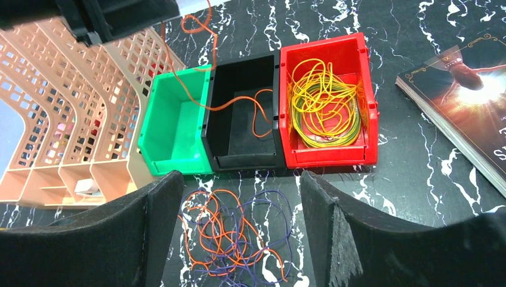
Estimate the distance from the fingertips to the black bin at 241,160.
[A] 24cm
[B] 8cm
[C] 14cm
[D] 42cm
A
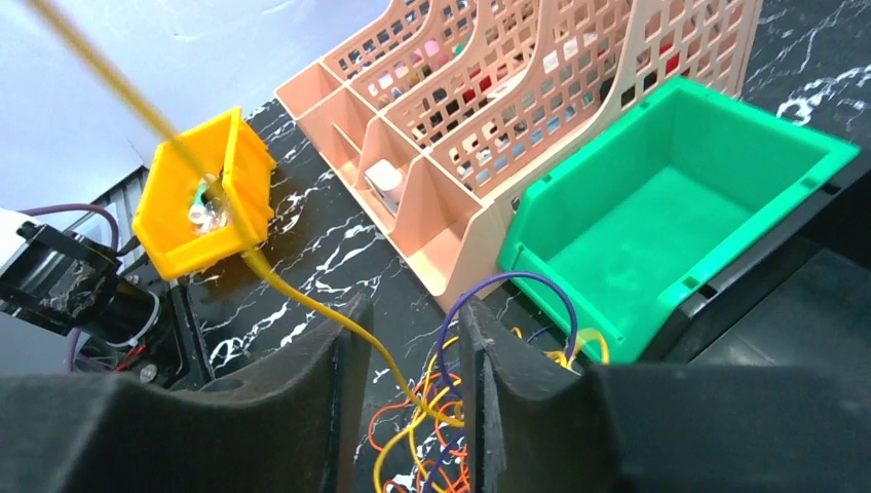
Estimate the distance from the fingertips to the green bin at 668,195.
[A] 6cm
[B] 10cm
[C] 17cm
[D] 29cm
D
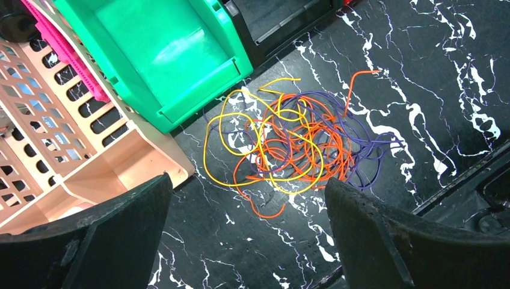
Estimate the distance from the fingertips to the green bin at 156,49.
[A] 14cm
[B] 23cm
B
